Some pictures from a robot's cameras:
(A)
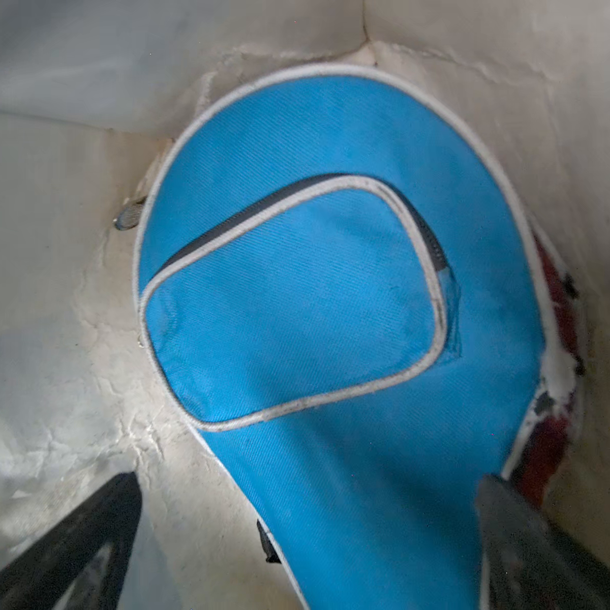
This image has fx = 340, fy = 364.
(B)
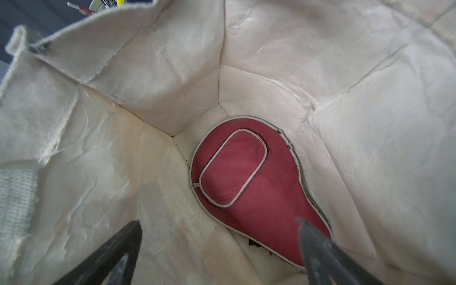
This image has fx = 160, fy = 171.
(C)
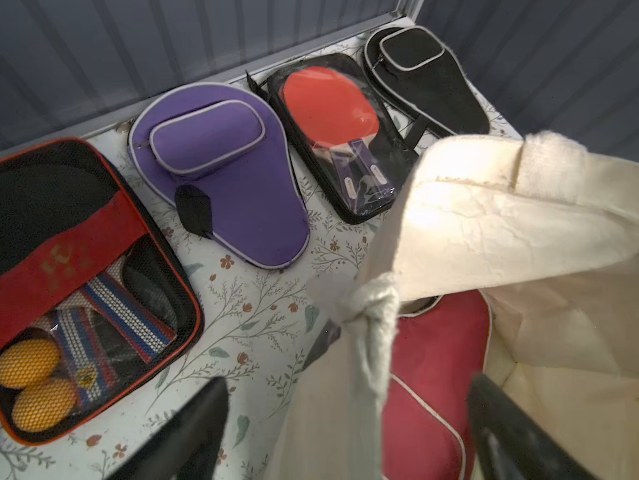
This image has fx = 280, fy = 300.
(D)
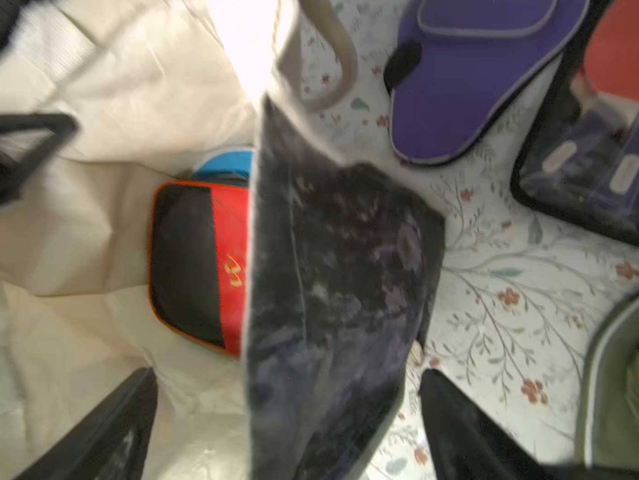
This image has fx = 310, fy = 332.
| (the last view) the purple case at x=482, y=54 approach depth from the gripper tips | 33.7 centimeters |
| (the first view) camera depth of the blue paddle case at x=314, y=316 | 13.7 centimeters |
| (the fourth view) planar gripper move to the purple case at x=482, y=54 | Right: 22.1 centimeters, then up: 8.3 centimeters |
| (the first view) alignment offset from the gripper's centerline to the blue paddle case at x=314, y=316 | Left: 0.1 centimeters, then up: 2.1 centimeters |
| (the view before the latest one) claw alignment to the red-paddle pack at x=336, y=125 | Left: 1.4 centimeters, then up: 2.9 centimeters |
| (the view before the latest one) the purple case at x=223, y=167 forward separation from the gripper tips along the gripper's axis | 31.0 centimeters |
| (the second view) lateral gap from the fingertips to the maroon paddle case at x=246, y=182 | Right: 4.5 centimeters |
